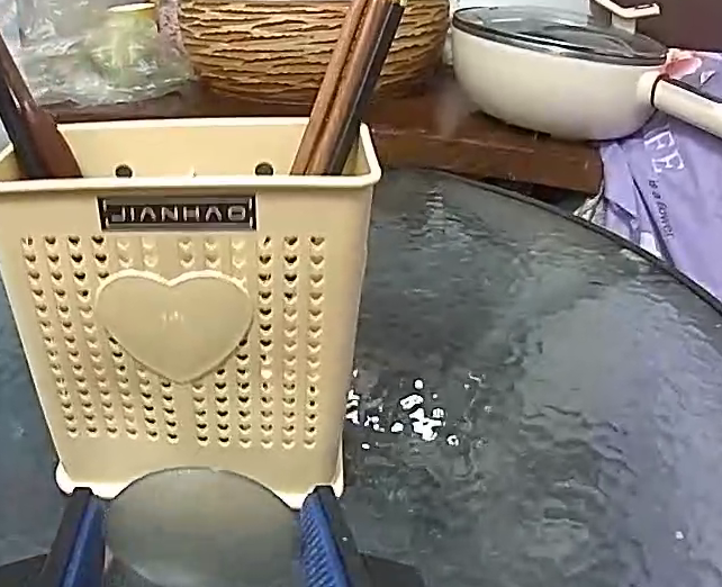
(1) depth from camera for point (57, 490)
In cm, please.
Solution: Depth: 29.5 cm.
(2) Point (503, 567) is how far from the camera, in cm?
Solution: Roughly 28.2 cm.
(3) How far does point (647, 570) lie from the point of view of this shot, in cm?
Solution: Roughly 28.2 cm.
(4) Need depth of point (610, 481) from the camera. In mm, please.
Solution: It's 332 mm away.
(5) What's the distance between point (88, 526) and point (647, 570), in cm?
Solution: I get 26.9 cm.
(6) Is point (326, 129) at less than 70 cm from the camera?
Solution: Yep.
